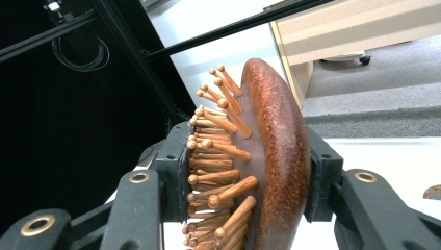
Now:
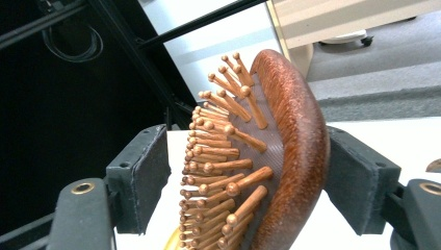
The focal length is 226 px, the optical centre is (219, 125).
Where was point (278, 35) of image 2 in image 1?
[280, 52]
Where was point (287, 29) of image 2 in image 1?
[289, 47]
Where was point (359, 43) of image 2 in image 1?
[357, 61]
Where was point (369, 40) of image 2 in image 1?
[367, 59]
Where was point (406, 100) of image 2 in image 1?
[403, 119]
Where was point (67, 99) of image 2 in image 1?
[71, 107]
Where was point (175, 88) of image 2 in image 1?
[178, 99]
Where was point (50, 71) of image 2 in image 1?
[57, 79]
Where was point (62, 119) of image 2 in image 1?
[66, 126]
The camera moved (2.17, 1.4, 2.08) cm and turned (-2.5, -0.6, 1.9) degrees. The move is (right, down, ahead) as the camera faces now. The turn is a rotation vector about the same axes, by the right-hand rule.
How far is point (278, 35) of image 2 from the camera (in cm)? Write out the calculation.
In image 1: (280, 52)
Lens distortion: small
Corrected for the turn = (280, 52) rotated by (2.5, 0.6, -1.9) degrees = (281, 39)
Disparity in y = 39 - 35 = 4 px, too small to triangulate
Estimated depth: about 122.4 cm
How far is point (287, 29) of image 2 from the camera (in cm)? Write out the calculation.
In image 1: (289, 47)
Lens distortion: small
Corrected for the turn = (289, 47) rotated by (2.5, 0.6, -1.9) degrees = (290, 33)
Disparity in y = 33 - 29 = 4 px, too small to triangulate
Estimated depth: about 120.5 cm
